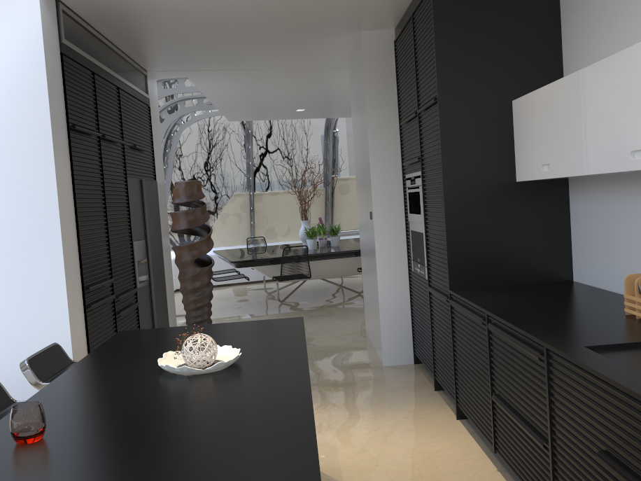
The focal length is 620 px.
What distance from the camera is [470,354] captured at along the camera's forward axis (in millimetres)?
3662

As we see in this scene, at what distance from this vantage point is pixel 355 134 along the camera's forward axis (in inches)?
258

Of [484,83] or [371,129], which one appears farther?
[371,129]

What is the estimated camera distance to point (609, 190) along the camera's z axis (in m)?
3.49

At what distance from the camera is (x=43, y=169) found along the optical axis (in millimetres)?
3764

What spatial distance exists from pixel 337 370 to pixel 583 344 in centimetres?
320

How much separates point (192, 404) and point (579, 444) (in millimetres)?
1407

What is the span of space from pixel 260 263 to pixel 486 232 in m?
4.91

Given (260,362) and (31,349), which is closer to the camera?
(260,362)

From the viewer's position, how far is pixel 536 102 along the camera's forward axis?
3570 millimetres

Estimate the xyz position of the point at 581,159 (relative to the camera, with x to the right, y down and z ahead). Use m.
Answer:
(1.29, -0.40, 3.08)

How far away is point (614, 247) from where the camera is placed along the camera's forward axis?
3.50 m

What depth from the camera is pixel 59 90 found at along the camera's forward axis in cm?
391

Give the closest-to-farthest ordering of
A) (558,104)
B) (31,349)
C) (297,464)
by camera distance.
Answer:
(297,464) < (558,104) < (31,349)

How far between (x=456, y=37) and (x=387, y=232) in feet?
6.35

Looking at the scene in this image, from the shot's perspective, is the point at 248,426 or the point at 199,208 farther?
the point at 199,208

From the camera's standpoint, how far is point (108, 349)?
2.95 metres

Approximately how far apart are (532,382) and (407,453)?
3.84ft

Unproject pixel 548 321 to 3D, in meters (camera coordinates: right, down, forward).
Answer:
(1.05, 0.37, 2.87)

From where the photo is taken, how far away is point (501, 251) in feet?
13.1

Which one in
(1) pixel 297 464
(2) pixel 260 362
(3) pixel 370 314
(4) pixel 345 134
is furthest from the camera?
(4) pixel 345 134

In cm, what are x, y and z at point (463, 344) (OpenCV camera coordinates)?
(87, 64, 380)

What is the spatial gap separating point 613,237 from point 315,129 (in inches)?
348
